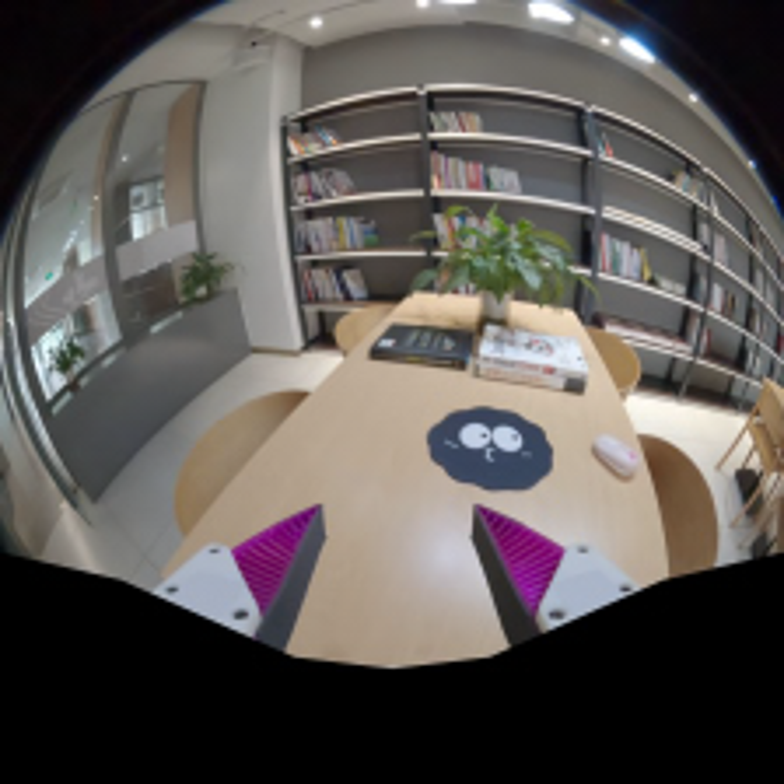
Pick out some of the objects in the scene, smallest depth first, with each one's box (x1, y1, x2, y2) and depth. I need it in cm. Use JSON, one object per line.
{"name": "white computer mouse", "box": [592, 434, 640, 480], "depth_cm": 41.0}
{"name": "black cartoon face mat", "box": [427, 406, 553, 490], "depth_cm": 49.2}
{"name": "wooden chair", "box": [175, 392, 308, 536], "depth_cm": 58.3}
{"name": "white book", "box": [476, 360, 584, 392], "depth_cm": 66.9}
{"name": "green potted plant", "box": [413, 206, 595, 322], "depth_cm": 68.8}
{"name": "black book", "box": [371, 326, 472, 371], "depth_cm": 76.8}
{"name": "wooden chair", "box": [584, 326, 640, 399], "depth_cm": 83.9}
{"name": "wooden chair", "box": [336, 304, 396, 354], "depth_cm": 114.5}
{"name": "green potted plant", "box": [182, 252, 234, 304], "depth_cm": 213.7}
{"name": "white book", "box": [343, 270, 368, 301], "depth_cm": 231.7}

